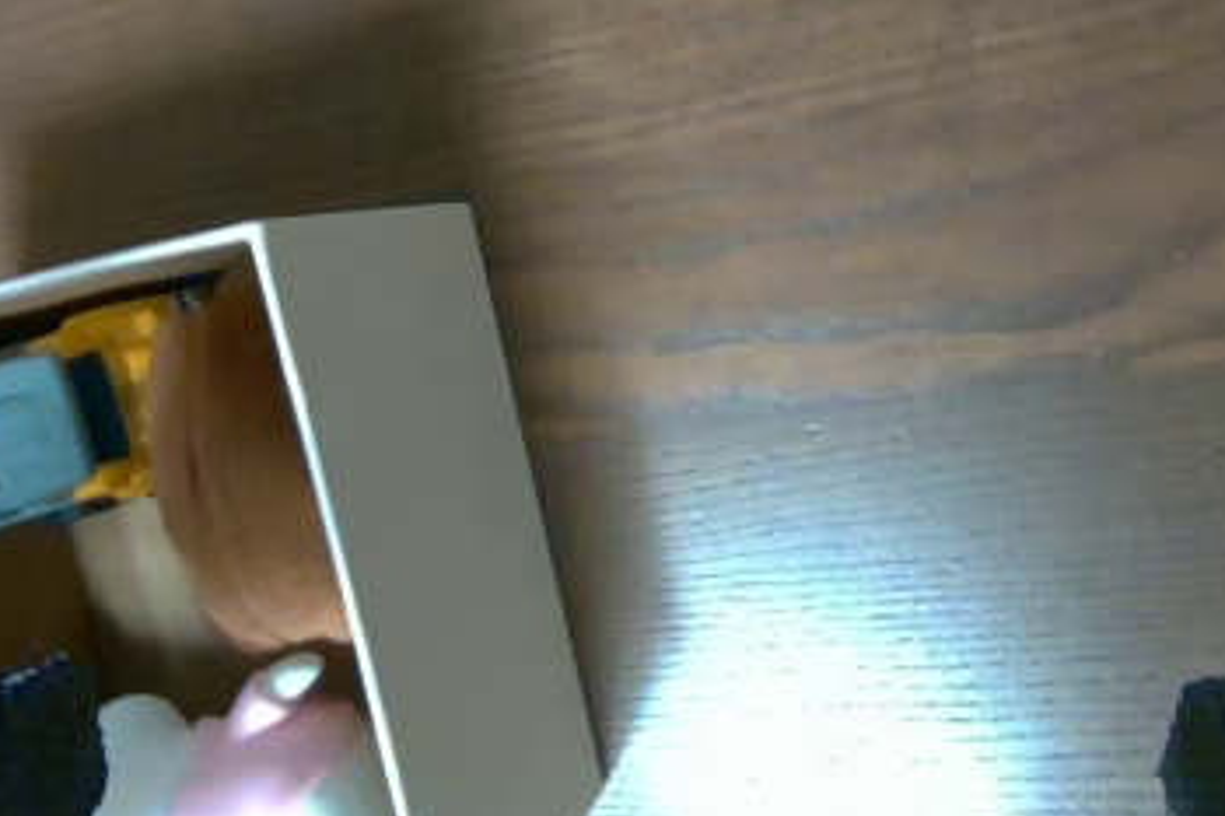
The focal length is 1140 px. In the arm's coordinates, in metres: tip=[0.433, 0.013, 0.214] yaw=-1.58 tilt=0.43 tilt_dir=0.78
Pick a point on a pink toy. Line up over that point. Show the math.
Pink toy: at (250, 796)
Spot straight below the gripper: (883, 367)
Offset right in the image ≈ -0.153 m
Offset up in the image ≈ -0.112 m
Image right, in the arm's axes = (cos(yaw), sin(yaw)) = (cos(-1.58), sin(-1.58)) = (-0.009, -1.000)
Image up, in the arm's axes = (-sin(yaw), cos(yaw)) = (1.000, -0.009)
Move = offset right · image right + offset up · image up = -0.153 · (-0.009, -1.000) + (-0.112) · (1.000, -0.009) = (-0.111, 0.154) m
Goal = tip + move = (0.433, 0.013) + (-0.111, 0.154) = (0.322, 0.167) m
Distance to move = √((-0.111)² + 0.154²) = 0.190 m
Lined up to begin with (within 0.02 m)? 0.190 ≥ 0.02, so no
